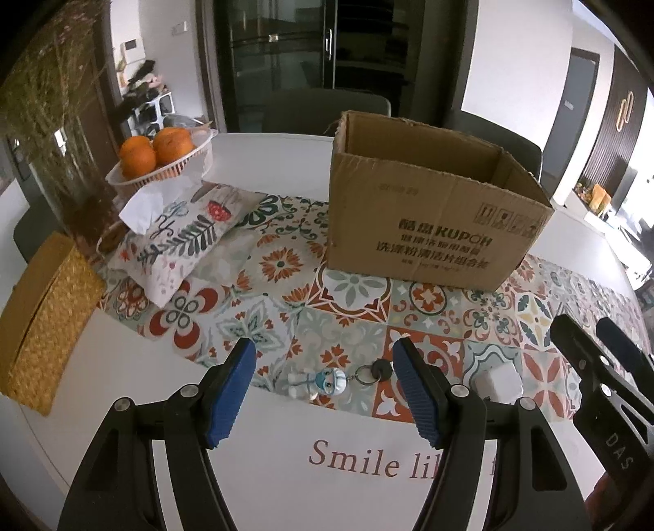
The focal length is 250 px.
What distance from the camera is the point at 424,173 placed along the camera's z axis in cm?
17.8

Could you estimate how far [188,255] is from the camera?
272mm

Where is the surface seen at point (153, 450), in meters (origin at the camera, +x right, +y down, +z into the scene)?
(-0.171, 0.174, 0.163)

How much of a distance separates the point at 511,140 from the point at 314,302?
825 mm

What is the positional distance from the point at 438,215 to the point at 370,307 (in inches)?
4.83

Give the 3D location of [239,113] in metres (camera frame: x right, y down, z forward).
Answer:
(-0.589, -1.146, 1.406)

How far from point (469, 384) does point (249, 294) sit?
265mm

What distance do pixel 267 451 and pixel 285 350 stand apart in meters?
0.102

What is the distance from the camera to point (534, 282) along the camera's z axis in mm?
300

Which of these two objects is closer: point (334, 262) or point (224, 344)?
point (224, 344)

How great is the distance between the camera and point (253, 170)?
460mm

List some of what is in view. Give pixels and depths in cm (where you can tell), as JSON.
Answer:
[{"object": "open cardboard box", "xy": [433, 213], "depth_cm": 20.7}, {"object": "patterned tissue pouch", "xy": [180, 241], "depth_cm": 26.4}, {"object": "small figurine keychain", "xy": [323, 382], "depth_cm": 19.9}, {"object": "woven yellow box", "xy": [41, 327]}]

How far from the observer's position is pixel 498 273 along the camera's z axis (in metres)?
0.250

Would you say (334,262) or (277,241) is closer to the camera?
(334,262)

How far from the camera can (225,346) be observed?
0.793 feet

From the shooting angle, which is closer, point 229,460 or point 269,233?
point 229,460

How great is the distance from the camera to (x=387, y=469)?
170 mm

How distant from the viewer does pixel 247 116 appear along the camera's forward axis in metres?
1.426
